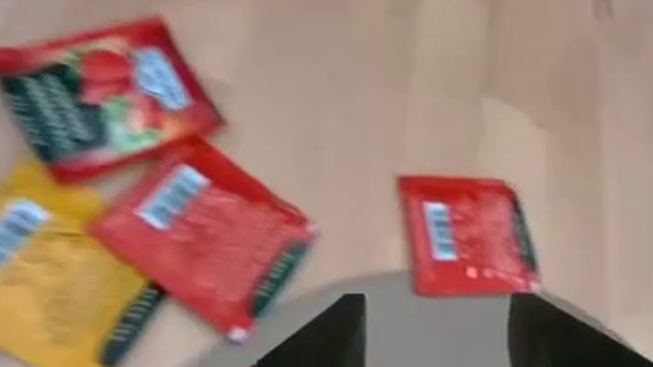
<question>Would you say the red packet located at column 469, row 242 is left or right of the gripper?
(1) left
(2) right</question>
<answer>(2) right</answer>
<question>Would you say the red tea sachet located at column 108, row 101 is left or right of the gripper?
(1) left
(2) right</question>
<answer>(1) left</answer>
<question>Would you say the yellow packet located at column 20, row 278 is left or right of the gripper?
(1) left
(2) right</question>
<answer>(1) left</answer>
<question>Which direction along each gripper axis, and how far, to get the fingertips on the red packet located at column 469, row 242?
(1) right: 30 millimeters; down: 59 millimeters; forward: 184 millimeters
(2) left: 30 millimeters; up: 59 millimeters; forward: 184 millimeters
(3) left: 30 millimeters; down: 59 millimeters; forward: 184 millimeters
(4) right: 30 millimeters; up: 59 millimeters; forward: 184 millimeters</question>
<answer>(1) right: 30 millimeters; down: 59 millimeters; forward: 184 millimeters</answer>
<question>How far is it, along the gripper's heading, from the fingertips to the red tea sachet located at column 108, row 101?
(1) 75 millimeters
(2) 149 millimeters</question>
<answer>(2) 149 millimeters</answer>
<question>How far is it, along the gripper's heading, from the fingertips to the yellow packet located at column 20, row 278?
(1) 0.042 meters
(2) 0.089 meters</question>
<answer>(2) 0.089 meters</answer>
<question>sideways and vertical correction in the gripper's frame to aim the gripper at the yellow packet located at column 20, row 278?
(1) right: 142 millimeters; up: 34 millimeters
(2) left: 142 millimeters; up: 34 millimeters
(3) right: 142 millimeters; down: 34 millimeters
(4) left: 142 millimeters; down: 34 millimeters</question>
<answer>(4) left: 142 millimeters; down: 34 millimeters</answer>
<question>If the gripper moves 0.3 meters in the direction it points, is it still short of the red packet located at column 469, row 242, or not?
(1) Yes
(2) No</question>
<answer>(2) No</answer>
